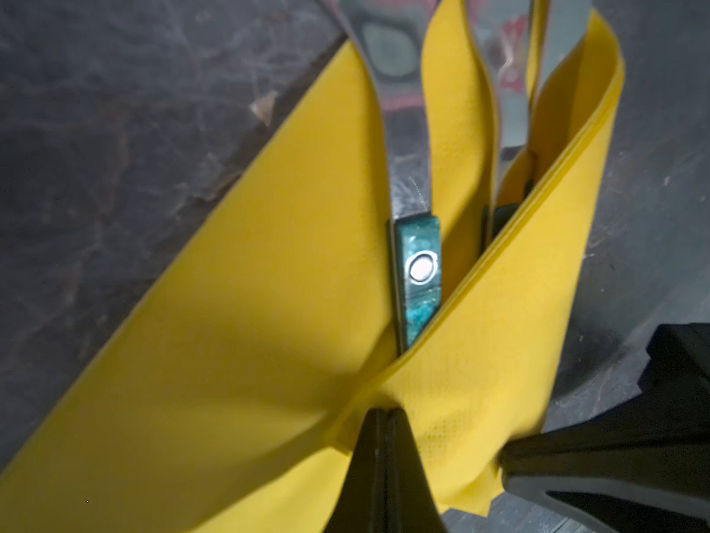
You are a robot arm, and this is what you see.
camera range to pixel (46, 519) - 72 mm
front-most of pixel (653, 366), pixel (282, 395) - Pixel (282, 395)
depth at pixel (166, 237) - 65 mm
